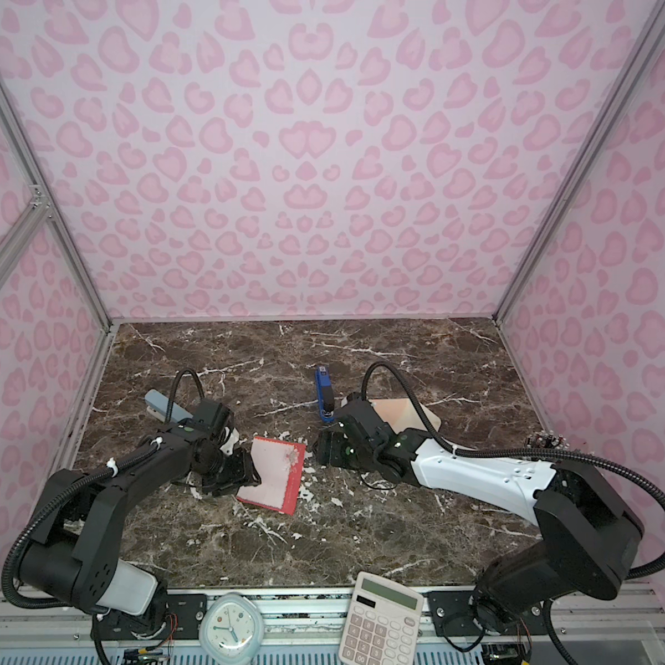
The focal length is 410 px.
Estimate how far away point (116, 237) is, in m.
1.064
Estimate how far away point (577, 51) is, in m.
0.767
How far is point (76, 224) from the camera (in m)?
1.023
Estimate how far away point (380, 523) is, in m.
0.855
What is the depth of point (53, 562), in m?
0.441
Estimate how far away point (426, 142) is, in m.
0.891
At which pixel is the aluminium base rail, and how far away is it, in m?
(301, 618), 0.755 m
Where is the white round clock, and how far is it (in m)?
(231, 627), 0.713 m
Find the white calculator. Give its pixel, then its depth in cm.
(382, 624), 72.1 cm
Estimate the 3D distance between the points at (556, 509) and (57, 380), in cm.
105.2
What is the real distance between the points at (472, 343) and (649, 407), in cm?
43.8
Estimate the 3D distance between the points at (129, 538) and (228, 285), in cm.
68.3
